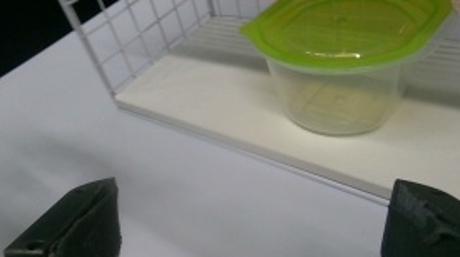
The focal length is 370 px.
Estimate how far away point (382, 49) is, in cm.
18.1
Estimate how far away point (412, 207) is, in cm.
7.6
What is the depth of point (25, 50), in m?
0.657
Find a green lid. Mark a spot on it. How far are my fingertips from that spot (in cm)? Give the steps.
Where the fingertips would meet: at (244, 206), depth ≈ 11.2 cm
Green lid: at (332, 27), depth ≈ 20.9 cm
Forward = object depth - fingertip depth = 20.9 - 11.2 = 9.7 cm
Right of the fingertips ≈ 5.9 cm
Down from the fingertips ≈ -9.8 cm
Distance = √(forward² + right² + down²) = √(9.7² + 5.9² + (-9.8)²) = 15.0 cm
